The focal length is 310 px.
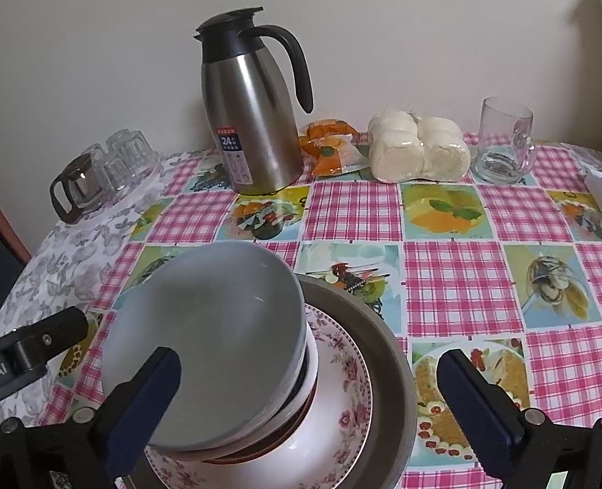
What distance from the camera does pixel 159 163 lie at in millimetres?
633

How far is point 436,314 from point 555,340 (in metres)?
0.136

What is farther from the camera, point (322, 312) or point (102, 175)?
point (102, 175)

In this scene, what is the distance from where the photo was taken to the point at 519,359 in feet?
0.721

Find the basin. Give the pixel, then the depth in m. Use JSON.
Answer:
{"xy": [394, 378], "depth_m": 0.190}

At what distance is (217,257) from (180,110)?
56.9 centimetres

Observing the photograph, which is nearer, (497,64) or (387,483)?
(387,483)

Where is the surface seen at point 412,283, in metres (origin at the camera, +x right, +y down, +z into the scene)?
(0.117, 0.040, 0.306)

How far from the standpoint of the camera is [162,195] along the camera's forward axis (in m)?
0.537

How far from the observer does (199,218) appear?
1.477 feet

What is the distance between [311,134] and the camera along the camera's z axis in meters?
0.502

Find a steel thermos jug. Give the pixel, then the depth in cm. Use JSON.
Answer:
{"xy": [250, 116], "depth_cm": 38.8}

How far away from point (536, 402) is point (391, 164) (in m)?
0.339

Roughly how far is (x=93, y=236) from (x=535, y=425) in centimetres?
64.0

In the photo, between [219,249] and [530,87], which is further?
[530,87]

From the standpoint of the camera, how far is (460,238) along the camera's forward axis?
334mm

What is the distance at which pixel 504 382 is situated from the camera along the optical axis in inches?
8.26

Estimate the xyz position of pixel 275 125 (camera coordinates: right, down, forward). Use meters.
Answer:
(-0.036, -0.167, 0.410)

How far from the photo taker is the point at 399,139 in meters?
0.385

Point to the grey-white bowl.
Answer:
(210, 322)
